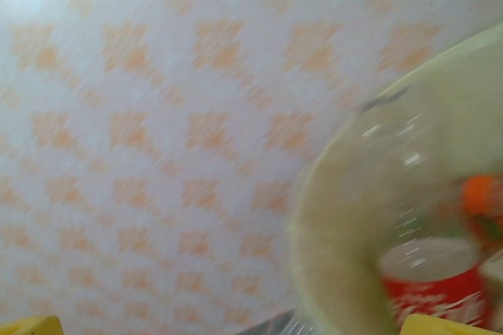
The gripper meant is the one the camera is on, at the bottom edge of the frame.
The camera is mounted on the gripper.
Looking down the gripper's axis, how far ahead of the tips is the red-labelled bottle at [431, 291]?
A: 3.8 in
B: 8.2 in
A
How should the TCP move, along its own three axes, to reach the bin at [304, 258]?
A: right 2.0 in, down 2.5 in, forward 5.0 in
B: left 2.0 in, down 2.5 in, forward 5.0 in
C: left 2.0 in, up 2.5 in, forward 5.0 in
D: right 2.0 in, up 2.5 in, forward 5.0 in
A
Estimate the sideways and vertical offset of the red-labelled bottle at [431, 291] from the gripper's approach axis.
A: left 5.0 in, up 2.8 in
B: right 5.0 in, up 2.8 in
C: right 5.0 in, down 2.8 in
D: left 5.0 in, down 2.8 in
C
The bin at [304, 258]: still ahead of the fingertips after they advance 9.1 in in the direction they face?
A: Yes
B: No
B
